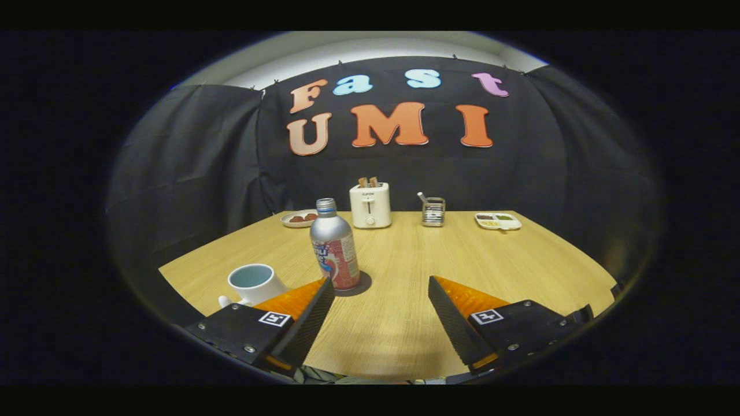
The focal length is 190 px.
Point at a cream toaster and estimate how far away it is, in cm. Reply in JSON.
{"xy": [370, 205], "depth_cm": 60.8}
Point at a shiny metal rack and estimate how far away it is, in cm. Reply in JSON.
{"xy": [433, 211], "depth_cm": 63.1}
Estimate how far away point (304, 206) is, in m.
1.068
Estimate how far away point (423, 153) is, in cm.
82.5
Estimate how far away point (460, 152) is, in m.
0.778
